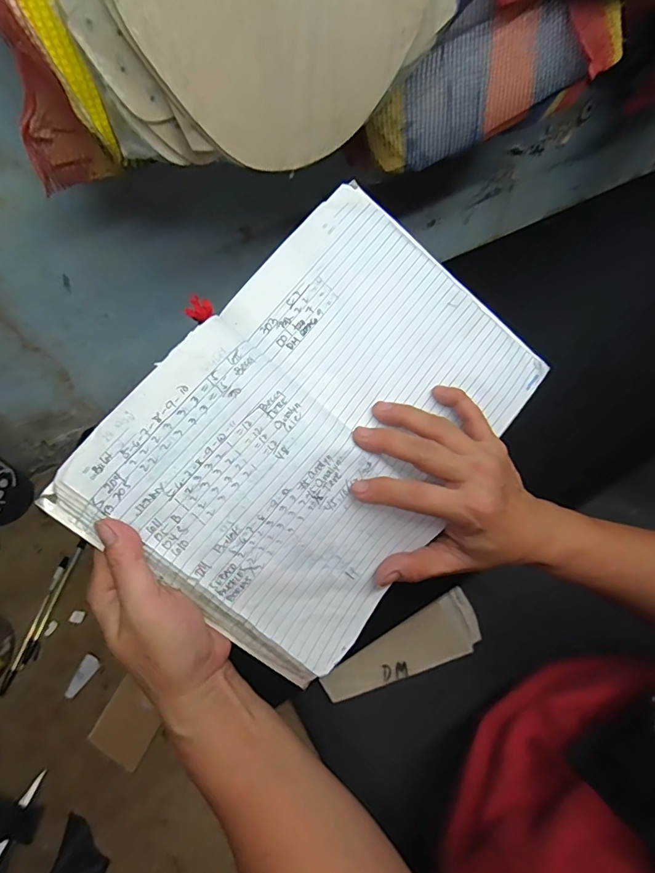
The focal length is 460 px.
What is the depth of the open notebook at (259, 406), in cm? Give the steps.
Edge pixels: (428, 253), (165, 585)
True size ~ 27.0 cm
Size in the image = sqrt((428 - 165)**2 + (585 - 253)**2) = 424 px
Distance from the camera = focal length * true size / size in the image = 460 * 27.0 / 424 = 29.3 cm
